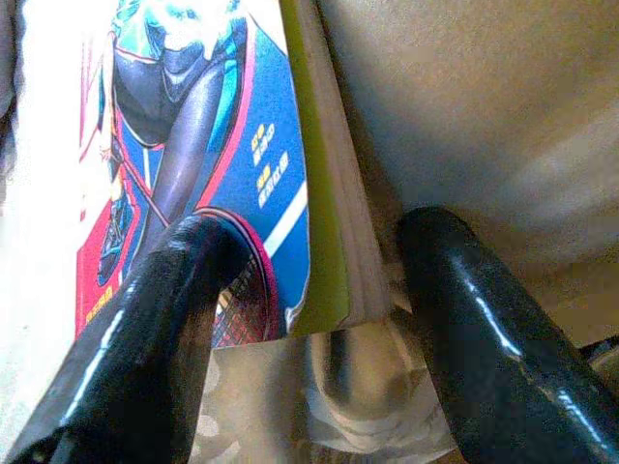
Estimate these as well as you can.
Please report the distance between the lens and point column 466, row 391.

Around 6.7 cm.

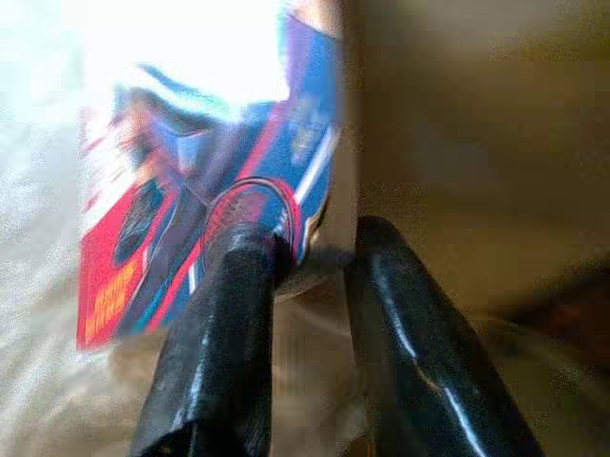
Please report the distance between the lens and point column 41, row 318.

Around 19.5 cm.

